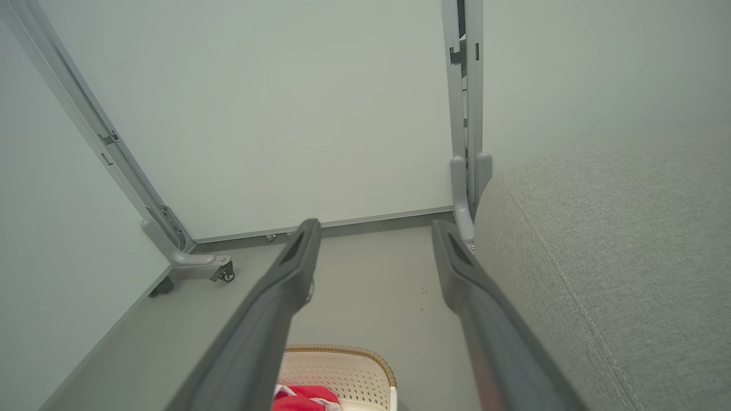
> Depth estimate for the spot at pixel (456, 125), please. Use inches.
About 28.4in.
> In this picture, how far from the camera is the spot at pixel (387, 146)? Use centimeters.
About 76.8cm.
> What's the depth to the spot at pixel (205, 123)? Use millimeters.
About 780mm.
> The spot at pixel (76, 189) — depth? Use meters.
About 0.672m.
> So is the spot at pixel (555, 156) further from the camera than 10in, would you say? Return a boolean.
True
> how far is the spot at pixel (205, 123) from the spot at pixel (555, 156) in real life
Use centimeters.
About 83.6cm.
